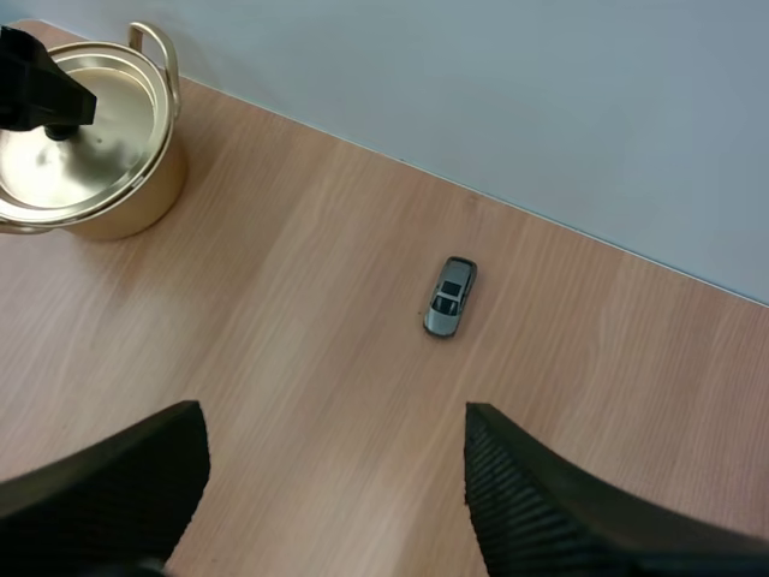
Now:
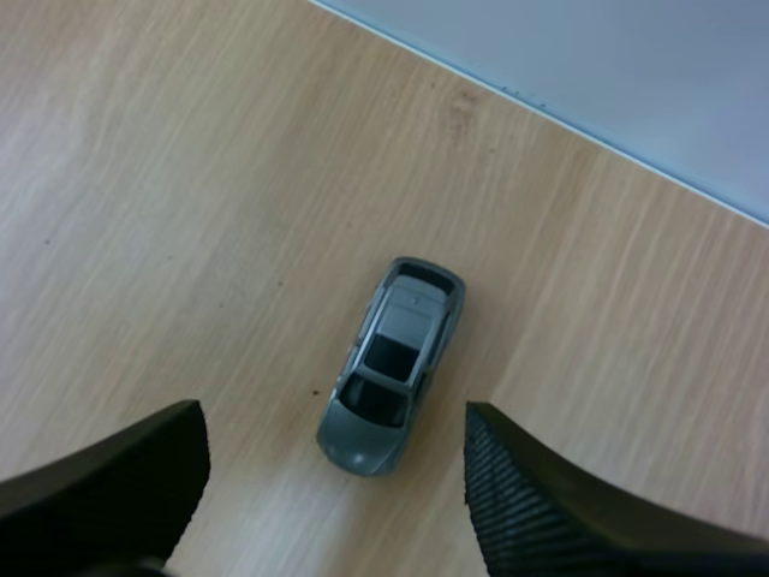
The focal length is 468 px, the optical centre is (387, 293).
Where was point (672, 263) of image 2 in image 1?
[562, 256]
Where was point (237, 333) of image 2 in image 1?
[386, 291]
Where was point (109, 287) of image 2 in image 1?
[332, 276]
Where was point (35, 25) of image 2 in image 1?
[297, 179]
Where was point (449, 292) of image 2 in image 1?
[471, 266]
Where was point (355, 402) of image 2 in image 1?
[439, 306]
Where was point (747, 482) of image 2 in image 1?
[600, 340]
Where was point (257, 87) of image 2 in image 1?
[388, 197]
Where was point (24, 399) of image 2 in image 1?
[299, 321]
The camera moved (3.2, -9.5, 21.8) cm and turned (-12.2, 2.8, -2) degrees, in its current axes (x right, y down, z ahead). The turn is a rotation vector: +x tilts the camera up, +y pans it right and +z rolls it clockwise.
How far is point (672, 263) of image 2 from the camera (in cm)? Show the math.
In image 1: (562, 256)
Lens distortion: small
Without the rotation = (562, 256) rotated by (12.2, -2.8, 2) degrees = (546, 160)
Parallax in x = 546 − 672 = -126 px
Pixels from centre = 546 − 387 = 159 px
Depth = (focal length × move right − pixels from centre × move ahead) ÷ parallax = (468 × 3.2 − 159 × 21.8) ÷ (-126) = (1497.6 − 3466.2) ÷ (-126) = -1968.6 ÷ (-126) = 15.6 cm
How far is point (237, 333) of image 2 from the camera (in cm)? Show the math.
In image 1: (386, 291)
Lens distortion: small
Without the rotation = (386, 291) rotated by (12.2, -2.8, 2) degrees = (365, 189)
Parallax in y = 189 − 333 = -144 px
Pixels from centre = 189 − 293 = -104 px
Depth = (focal length × move down − pixels from centre × move ahead) ÷ parallax = (468 × (-9.5) − (-104) × 21.8) ÷ (-144) = (-4446 − (-2267.2)) ÷ (-144) = -2178.8 ÷ (-144) = 15.1 cm
